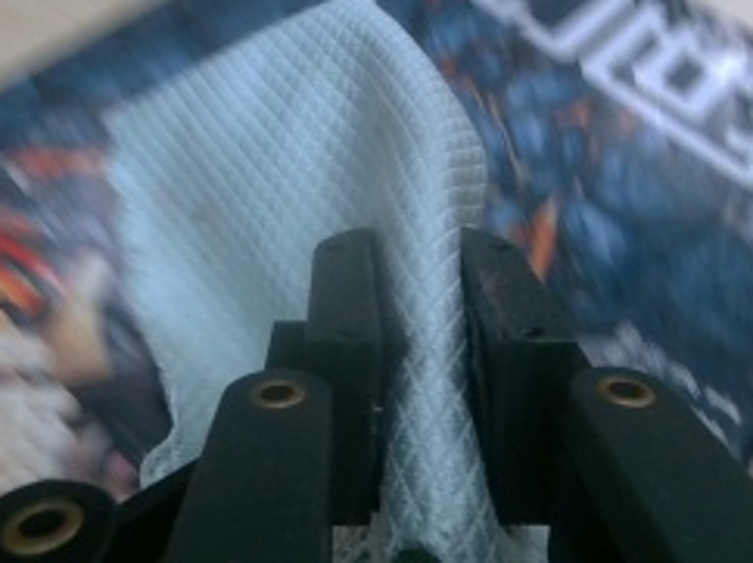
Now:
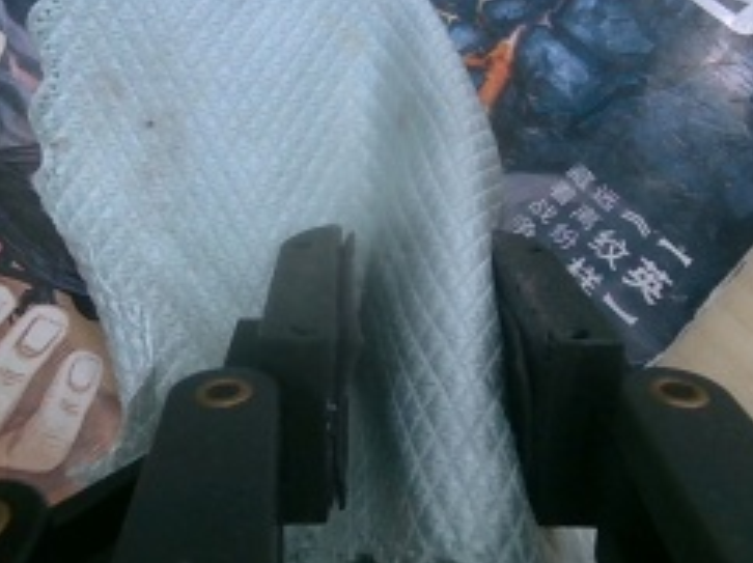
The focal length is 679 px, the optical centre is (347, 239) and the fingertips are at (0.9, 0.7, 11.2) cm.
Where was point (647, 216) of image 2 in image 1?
[692, 369]
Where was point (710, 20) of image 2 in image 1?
[722, 178]
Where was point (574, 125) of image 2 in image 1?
[617, 291]
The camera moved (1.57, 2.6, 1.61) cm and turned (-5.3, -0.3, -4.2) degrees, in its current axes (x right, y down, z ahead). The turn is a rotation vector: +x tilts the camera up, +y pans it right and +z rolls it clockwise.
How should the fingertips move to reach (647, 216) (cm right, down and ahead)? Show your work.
Same point in image 1: (692, 369)
Lens distortion: small
Corrected for the turn = (692, 369) rotated by (5.3, 0.3, 4.2) degrees = (683, 330)
Shift in y = 330 - 216 = 114 px
Pixels from centre = 330 - 239 = 91 px
Depth = (focal length * move down - pixels from centre * move ahead) / shift = (679 * 2.6 - 91 * 1.61) / 114 = (1765.4 - 146.51) / 114 = 1618.89 / 114 = 14.2 cm
Right of the camera = (x - centre x) * depth / focal length = (647 - 347) * 14.2 / 679 = 6.3 cm
Down from the camera = (y - centre y) * depth / focal length = (216 - 239) * 14.2 / 679 = -0.5 cm
From the fingertips = (right, down, depth) - fingertips = (6.3, -0.5, 14.2) - (0.9, 0.7, 11.2) = (5.4, -1.2, 3.0) cm
If I closed now, would that point be between the fingertips? no
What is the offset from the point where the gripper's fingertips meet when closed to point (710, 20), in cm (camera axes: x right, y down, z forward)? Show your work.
Same point in image 1: (722, 178)
Lens distortion: small
Corrected for the turn = (722, 178) rotated by (5.3, 0.3, 4.2) degrees = (737, 142)
Shift in y = 142 - 20 = 122 px
Pixels from centre = 142 - 239 = -97 px
Depth = (focal length * move down - pixels from centre * move ahead) / shift = (679 * 2.6 - (-97) * 1.61) / 122 = (1765.4 - (-156.17)) / 122 = 1921.57 / 122 = 15.8 cm
Right of the camera = (x - centre x) * depth / focal length = (710 - 347) * 15.8 / 679 = 8.4 cm
Down from the camera = (y - centre y) * depth / focal length = (20 - 239) * 15.8 / 679 = -5.1 cm
From the fingertips = (right, down, depth) - fingertips = (8.4, -5.1, 15.8) - (0.9, 0.7, 11.2) = (7.5, -5.8, 4.6) cm
If I closed now, would that point be between the fingertips? no
